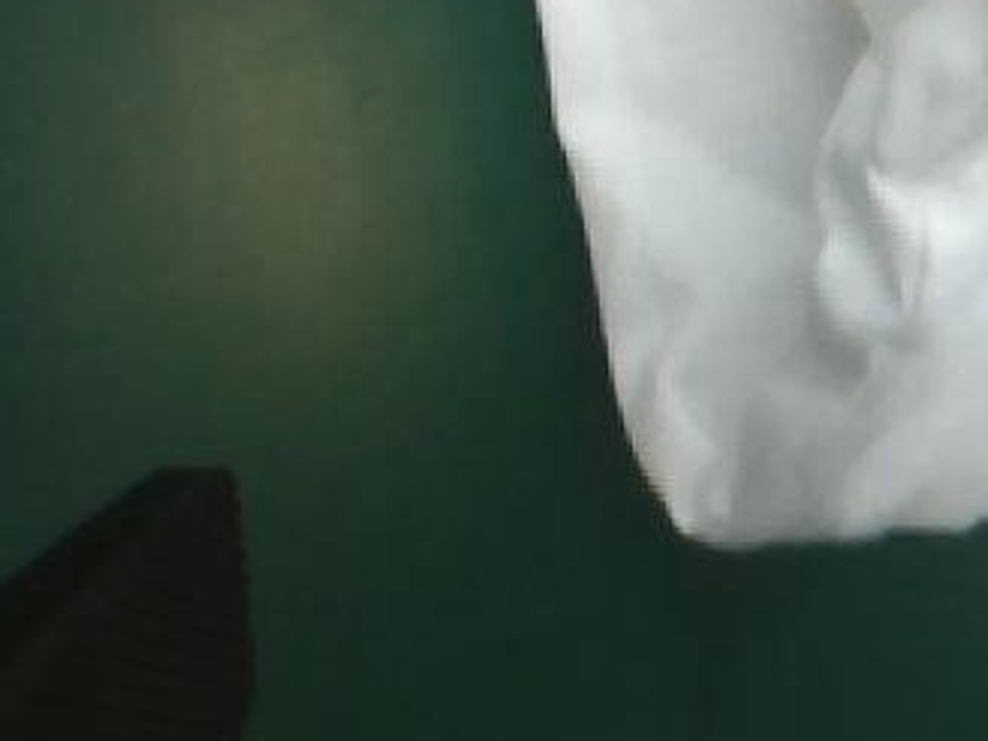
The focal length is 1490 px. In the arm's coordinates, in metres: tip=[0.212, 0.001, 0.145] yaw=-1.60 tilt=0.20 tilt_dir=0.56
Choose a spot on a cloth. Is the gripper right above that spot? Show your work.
Cloth: at (950, 260)
Spot straight below the gripper: (750, 348)
Error right in the image ≈ 0.022 m
Error up in the image ≈ 0.016 m
Image right, in the arm's axes = (cos(yaw), sin(yaw)) = (cos(-1.60), sin(-1.60)) = (-0.029, -1.000)
Image up, in the arm's axes = (-sin(yaw), cos(yaw)) = (1.000, -0.029)
Move = error right × image right + error up × image up = 0.022 × (-0.029, -1.000) + 0.016 × (1.000, -0.029) = (0.015, -0.022) m
Goal = tip + move = (0.212, 0.001) + (0.015, -0.022) = (0.227, -0.021) m
Length of the move = √(0.015² + (-0.022)²) = 0.027 m
Lined up (within 0.02 m)? 0.027 ≥ 0.02, so no
